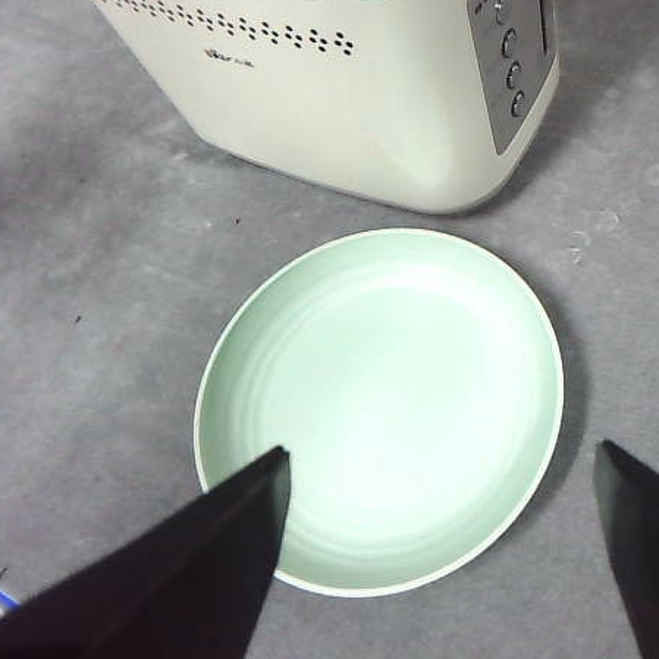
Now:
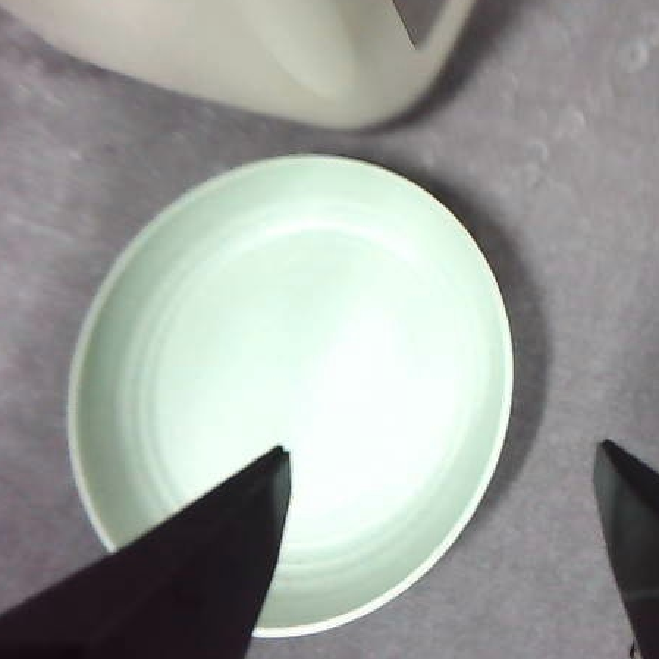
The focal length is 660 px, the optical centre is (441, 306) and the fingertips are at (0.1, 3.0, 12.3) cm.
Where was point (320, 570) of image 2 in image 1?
[393, 553]
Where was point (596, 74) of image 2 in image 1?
[627, 187]
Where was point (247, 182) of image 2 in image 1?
[355, 245]
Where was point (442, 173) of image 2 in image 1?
[506, 252]
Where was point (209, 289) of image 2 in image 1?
[314, 328]
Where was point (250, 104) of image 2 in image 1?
[360, 190]
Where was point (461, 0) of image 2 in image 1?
[532, 124]
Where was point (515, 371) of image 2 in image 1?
[564, 398]
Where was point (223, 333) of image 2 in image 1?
[321, 363]
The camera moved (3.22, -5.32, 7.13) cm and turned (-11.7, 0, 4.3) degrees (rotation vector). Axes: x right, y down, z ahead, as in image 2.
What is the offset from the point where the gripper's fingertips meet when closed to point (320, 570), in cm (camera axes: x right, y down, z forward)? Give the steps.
Same point in image 1: (393, 553)
Lens distortion: small
Corrected for the turn = (393, 553) rotated by (11.7, 0, -4.3) degrees = (408, 411)
Disparity in y = 411 - 570 = -159 px
Pixels from centre = 411 - 306 = 105 px
Depth = (focal length · move down - pixels from centre · move ahead) / disparity = (660 · (-5.32) - 105 · 7.13) / (-159) = (-3511.2 - 748.65) / (-159) = -4259.85 / (-159) = 26.8 cm
Right of the camera = (x - centre x) · depth / focal length = (320 - 441) · 26.8 / 660 = -4.9 cm
Down from the camera = (y - centre y) · depth / focal length = (570 - 306) · 26.8 / 660 = 10.7 cm
From the fingertips = (right, down, depth) - fingertips = (-4.9, 10.7, 26.8) - (0.1, 3.0, 12.3) = (-5.0, 7.7, 14.5) cm
Between the fingers? no
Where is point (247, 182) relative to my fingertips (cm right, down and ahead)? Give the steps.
Same point in image 1: (355, 245)
Lens distortion: small
Corrected for the turn = (355, 245) rotated by (11.7, 0, -4.3) degrees = (342, 112)
Disparity in x = 342 - 247 = 95 px
Pixels from centre = 342 - 441 = -99 px
Depth = (focal length · move right - pixels from centre · move ahead) / disparity = (660 · 3.22 - (-99) · 7.13) / 95 = (2125.2 - (-705.87)) / 95 = 2831.07 / 95 = 29.8 cm
Right of the camera = (x - centre x) · depth / focal length = (247 - 441) · 29.8 / 660 = -8.8 cm
Down from the camera = (y - centre y) · depth / focal length = (182 - 306) · 29.8 / 660 = -5.6 cm
From the fingertips = (right, down, depth) - fingertips = (-8.8, -5.6, 29.8) - (0.1, 3.0, 12.3) = (-8.9, -8.6, 17.5) cm
Between the fingers? no
